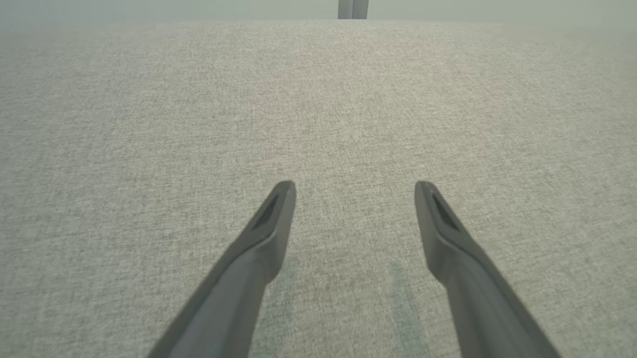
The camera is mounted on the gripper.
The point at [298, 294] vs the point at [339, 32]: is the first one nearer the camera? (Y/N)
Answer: Y
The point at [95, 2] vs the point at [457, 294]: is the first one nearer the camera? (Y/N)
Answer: N
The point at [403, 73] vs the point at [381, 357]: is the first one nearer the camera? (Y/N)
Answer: N
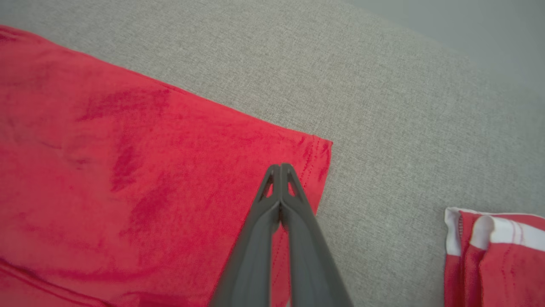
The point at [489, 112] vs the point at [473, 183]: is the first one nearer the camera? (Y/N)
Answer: N
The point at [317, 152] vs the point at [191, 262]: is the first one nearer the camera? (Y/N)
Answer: N
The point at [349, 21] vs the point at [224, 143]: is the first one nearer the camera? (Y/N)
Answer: N
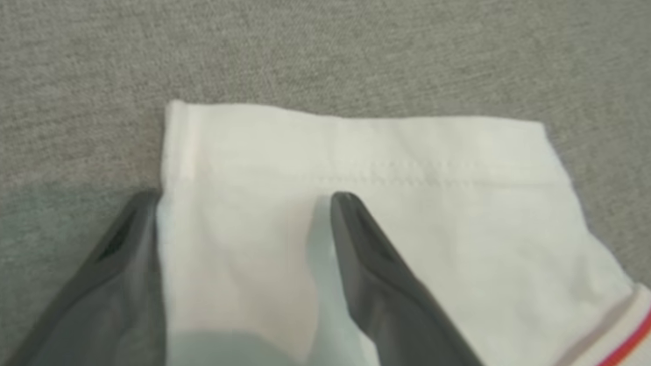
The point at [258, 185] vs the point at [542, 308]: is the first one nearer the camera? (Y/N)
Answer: Y
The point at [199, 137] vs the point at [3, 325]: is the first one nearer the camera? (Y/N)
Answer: N
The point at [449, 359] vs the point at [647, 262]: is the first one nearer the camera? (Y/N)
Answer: Y
